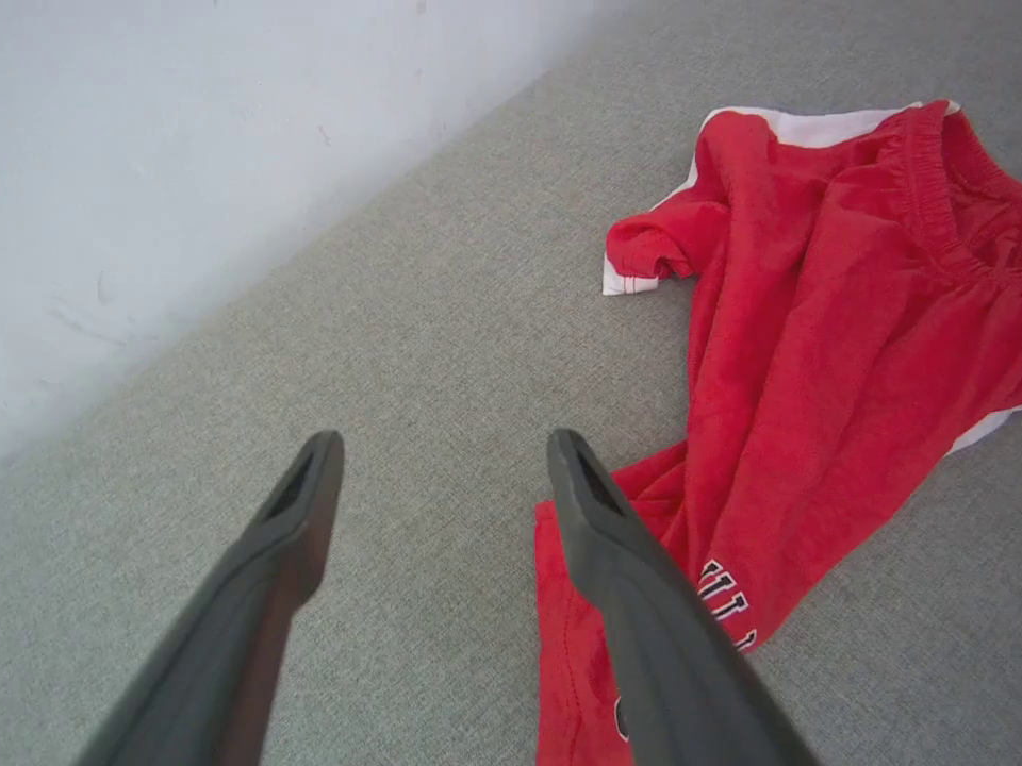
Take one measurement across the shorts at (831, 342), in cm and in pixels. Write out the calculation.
Physical span ~ 19.8 cm
Opposite edges: (695, 153), (926, 474)
Span in pixels = sqrt((926 - 695)**2 + (474 - 153)**2) = 395 px
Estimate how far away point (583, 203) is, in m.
0.340
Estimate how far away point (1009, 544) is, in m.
0.213
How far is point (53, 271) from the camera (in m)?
0.381
